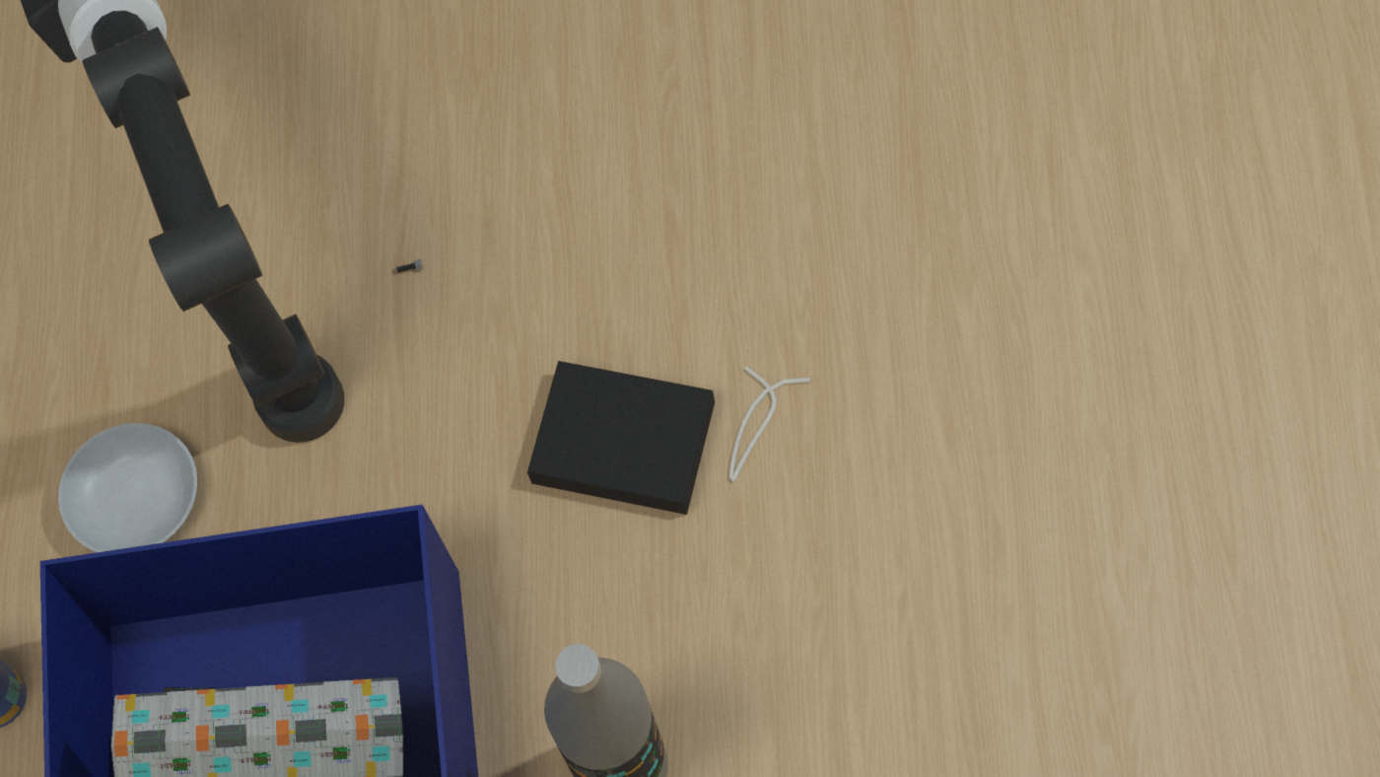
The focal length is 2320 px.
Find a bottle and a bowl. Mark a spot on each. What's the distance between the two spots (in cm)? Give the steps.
Bottle: pixel (602, 718), depth ~ 165.5 cm
Bowl: pixel (127, 487), depth ~ 199.1 cm
Offset in the image plane ~ 44.7 cm
Depth offset = 199.1 - 165.5 = 33.6 cm
Total distance = sqrt(offset in the image plane**2 + depth offset**2) = sqrt(44.7**2 + 33.6**2) = 55.9 cm
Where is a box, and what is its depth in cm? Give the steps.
Position in the image: (621, 437)
Opposite edges: (541, 420), (702, 453)
Size in pixels = sqrt((702 - 541)**2 + (453 - 420)**2) = 164 px
Actual size ~ 13.9 cm
Depth = focal length * actual size / size in pixels = 2320 * 13.9 / 164 = 196.6 cm
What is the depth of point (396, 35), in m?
2.148
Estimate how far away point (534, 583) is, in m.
1.935
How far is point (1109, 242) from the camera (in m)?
2.015
